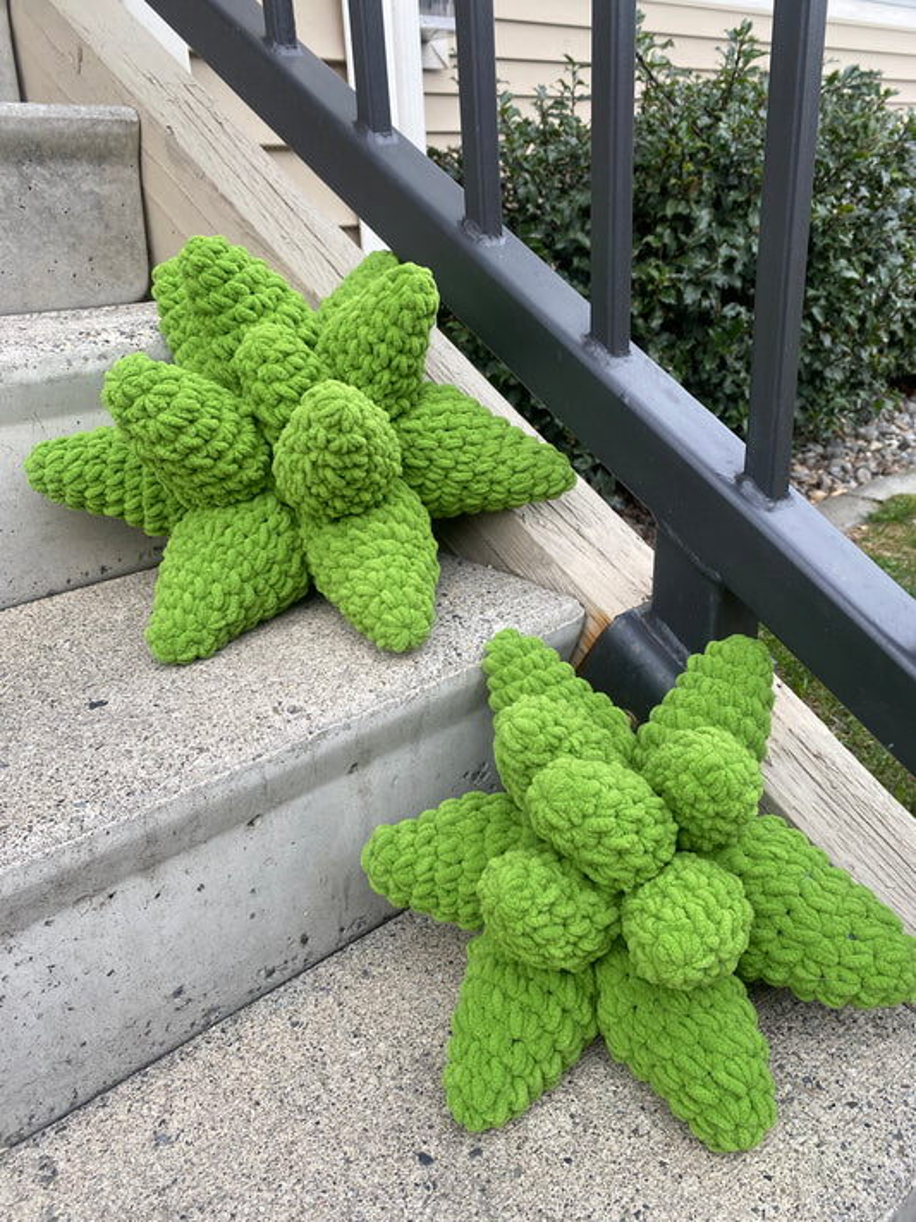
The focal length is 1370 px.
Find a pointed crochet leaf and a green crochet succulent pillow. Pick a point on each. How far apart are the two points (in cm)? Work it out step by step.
Pointed crochet leaf: at (691, 1050), depth ≈ 91.1 cm
Green crochet succulent pillow: at (289, 449), depth ≈ 107.9 cm
Offset across the image ≈ 50.8 cm
Depth offset = 107.9 - 91.1 = 16.8 cm
Distance = √(offset across the image² + depth offset²) = √(50.8² + 16.8²) = 53.5 cm
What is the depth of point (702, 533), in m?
1.07
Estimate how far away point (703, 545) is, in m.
1.07
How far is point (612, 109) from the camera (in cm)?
103.4
